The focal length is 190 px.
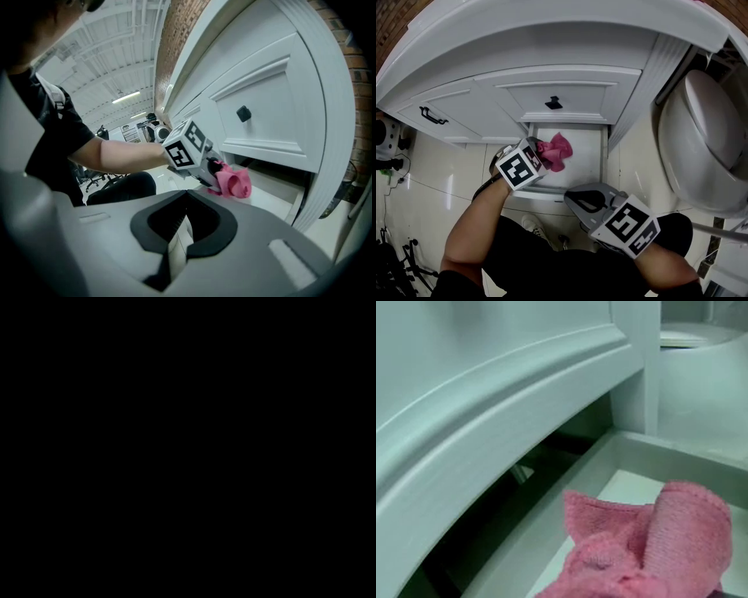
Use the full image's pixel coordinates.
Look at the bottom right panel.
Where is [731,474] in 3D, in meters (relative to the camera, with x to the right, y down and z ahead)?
(0.174, 0.021, 0.151)

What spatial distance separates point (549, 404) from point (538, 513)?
0.101m

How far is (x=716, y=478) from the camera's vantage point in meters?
0.166

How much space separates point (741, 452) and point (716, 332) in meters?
0.394

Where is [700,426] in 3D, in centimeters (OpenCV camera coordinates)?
(38.6, -8.0, 46.4)

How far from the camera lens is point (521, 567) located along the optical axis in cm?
16.1

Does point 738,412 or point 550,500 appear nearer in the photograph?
point 550,500

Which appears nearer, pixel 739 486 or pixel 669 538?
pixel 669 538

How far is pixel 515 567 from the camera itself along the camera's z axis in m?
0.156

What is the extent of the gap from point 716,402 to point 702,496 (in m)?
0.510

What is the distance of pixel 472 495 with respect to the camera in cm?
9.2

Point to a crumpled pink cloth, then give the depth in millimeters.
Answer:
(642, 576), 54 millimeters

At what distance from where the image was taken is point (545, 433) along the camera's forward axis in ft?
0.391

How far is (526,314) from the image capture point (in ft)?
0.305

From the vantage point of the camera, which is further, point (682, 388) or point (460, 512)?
point (682, 388)

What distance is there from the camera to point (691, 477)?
0.619 feet

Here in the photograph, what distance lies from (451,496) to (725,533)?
115 mm

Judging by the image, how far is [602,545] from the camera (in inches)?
2.81
